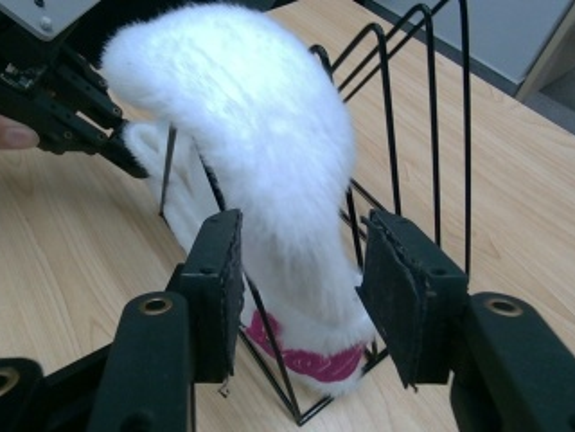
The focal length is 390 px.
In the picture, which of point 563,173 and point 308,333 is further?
point 563,173

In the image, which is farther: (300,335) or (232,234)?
(300,335)

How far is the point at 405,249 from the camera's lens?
83 millimetres

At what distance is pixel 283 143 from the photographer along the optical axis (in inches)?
5.94

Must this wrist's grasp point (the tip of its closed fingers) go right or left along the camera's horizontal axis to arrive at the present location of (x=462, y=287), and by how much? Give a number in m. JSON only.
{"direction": "right", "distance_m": 0.028}

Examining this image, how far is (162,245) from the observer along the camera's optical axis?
30.5 cm

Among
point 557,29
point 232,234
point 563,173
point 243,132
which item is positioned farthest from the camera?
point 557,29

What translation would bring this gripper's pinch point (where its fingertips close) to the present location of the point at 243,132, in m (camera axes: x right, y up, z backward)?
(-0.021, 0.040, -0.034)

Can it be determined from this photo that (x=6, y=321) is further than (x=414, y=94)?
No

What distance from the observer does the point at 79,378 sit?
0.060 metres

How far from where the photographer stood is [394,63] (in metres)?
0.466

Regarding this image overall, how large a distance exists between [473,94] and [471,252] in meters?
0.213

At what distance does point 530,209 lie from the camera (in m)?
0.348

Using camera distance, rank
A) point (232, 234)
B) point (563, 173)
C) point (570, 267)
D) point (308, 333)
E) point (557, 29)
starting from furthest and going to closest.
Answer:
1. point (557, 29)
2. point (563, 173)
3. point (570, 267)
4. point (308, 333)
5. point (232, 234)

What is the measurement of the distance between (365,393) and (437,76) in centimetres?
36.2

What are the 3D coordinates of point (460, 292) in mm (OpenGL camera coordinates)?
(31, -14, -72)

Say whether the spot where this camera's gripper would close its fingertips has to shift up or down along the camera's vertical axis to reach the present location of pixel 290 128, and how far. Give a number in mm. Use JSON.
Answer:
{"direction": "up", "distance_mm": 42}

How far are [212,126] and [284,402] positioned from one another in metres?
0.181

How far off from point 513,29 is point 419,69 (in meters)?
1.056

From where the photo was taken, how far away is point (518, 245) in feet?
1.065

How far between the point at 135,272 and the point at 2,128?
12.8 centimetres

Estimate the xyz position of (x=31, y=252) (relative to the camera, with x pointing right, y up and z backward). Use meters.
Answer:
(-0.200, -0.029, -0.293)

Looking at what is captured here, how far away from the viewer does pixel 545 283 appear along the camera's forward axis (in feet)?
1.005

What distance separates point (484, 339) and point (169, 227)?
273 millimetres

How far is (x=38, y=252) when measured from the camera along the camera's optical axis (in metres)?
0.294

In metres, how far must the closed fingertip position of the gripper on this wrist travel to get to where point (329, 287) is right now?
0.064

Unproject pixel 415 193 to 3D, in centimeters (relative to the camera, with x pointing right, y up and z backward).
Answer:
(11.4, 2.0, -35.1)
